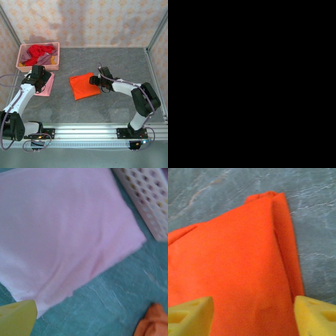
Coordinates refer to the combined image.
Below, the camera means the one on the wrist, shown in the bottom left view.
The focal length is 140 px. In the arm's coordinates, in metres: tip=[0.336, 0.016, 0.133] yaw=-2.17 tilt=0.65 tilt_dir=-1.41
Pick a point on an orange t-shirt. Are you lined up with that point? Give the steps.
Orange t-shirt: at (155, 323)
Where the gripper would land if lowered vertically: (69, 279)
Error right in the image ≈ 0.157 m
Error up in the image ≈ -0.102 m
Image right, in the arm's axes = (cos(yaw), sin(yaw)) = (cos(-2.17), sin(-2.17)) = (-0.564, -0.826)
Image up, in the arm's axes = (-sin(yaw), cos(yaw)) = (0.826, -0.564)
Move = error right × image right + error up × image up = 0.157 × (-0.564, -0.826) + (-0.102) × (0.826, -0.564) = (-0.173, -0.072) m
Goal = tip + move = (0.336, 0.016) + (-0.173, -0.072) = (0.163, -0.056) m
Length of the move = √((-0.173)² + (-0.072)²) = 0.187 m
Lined up (within 0.02 m)? 0.187 ≥ 0.02, so no
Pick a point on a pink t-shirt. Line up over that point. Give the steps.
Pink t-shirt: at (55, 230)
Where the gripper would land if lowered vertically: (69, 279)
Error right in the image ≈ -0.016 m
Error up in the image ≈ 0.061 m
Image right, in the arm's axes = (cos(yaw), sin(yaw)) = (cos(-2.17), sin(-2.17)) = (-0.564, -0.826)
Image up, in the arm's axes = (-sin(yaw), cos(yaw)) = (0.826, -0.564)
Move = error right × image right + error up × image up = -0.016 × (-0.564, -0.826) + 0.061 × (0.826, -0.564) = (0.059, -0.021) m
Goal = tip + move = (0.336, 0.016) + (0.059, -0.021) = (0.395, -0.005) m
Length of the move = √(0.059² + (-0.021)²) = 0.063 m
Lined up already (within 0.02 m)? 0.063 ≥ 0.02, so no
